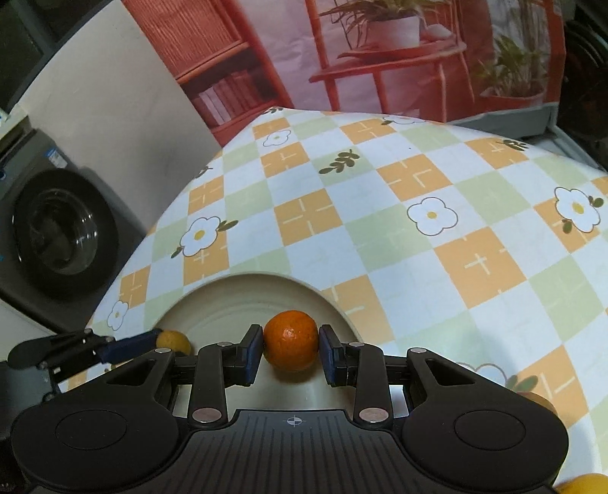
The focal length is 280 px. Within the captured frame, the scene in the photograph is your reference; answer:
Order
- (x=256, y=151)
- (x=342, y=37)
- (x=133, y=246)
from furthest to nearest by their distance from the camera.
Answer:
(x=133, y=246) > (x=342, y=37) > (x=256, y=151)

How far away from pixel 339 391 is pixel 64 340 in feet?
0.70

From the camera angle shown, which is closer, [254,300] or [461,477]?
[461,477]

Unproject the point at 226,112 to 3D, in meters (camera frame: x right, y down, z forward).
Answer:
(-0.155, -0.367, 0.596)

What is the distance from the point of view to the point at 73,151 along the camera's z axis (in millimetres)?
821

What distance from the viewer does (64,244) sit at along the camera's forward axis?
0.87m

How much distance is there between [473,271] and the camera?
17.3 centimetres

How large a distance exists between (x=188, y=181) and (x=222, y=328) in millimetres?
1002

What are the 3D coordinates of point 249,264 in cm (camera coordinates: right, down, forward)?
(-3.8, -0.2, 25.4)

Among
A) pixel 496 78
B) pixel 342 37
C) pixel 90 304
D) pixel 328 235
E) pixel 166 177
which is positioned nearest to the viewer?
pixel 328 235

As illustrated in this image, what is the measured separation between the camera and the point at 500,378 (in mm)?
129

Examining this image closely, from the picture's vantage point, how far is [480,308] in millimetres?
158

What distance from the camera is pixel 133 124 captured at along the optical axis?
824mm

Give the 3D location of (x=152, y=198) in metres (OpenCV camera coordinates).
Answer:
(-0.601, -0.293, 1.099)

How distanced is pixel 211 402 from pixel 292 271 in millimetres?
173

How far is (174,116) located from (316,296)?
95.5cm

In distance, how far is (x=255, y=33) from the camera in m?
0.45

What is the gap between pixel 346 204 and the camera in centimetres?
25.2

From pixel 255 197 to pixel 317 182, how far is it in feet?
0.24

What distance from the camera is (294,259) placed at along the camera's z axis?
238 millimetres

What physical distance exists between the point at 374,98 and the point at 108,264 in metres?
1.03

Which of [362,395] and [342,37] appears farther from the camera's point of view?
[342,37]

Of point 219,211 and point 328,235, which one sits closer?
point 328,235
